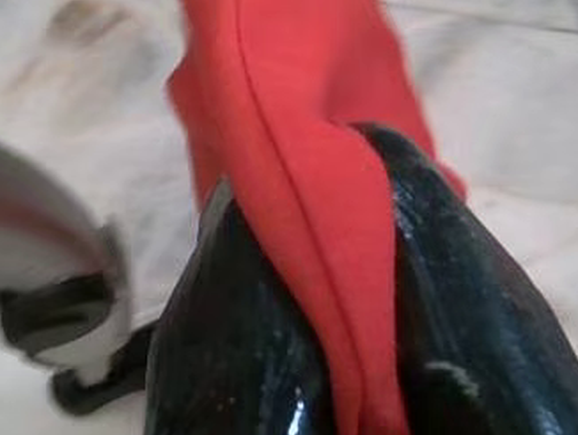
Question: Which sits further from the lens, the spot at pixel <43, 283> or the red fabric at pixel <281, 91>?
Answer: The spot at pixel <43, 283>

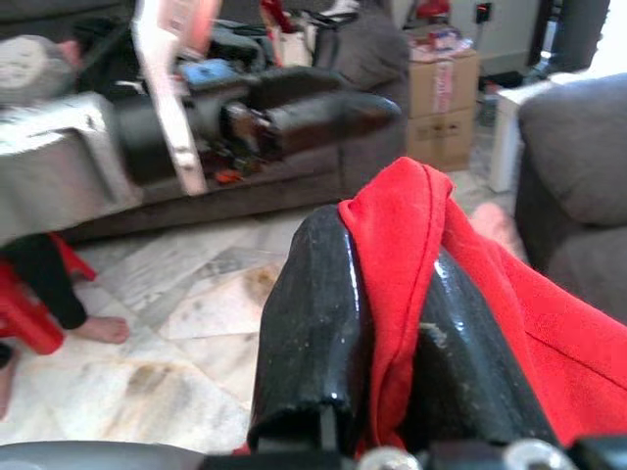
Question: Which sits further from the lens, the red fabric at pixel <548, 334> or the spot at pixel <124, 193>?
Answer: The spot at pixel <124, 193>

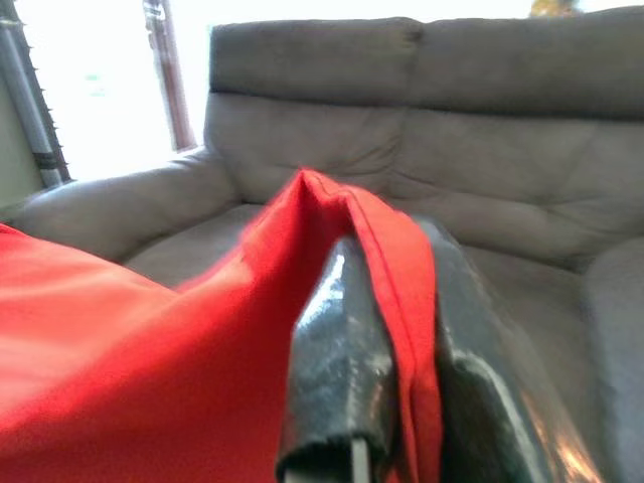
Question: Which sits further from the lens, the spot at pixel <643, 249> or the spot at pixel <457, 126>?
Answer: The spot at pixel <457, 126>

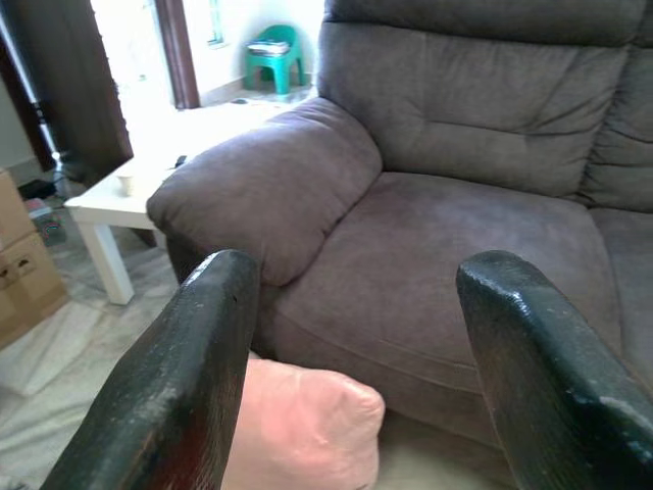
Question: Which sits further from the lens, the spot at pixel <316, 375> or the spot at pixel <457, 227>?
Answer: The spot at pixel <457, 227>

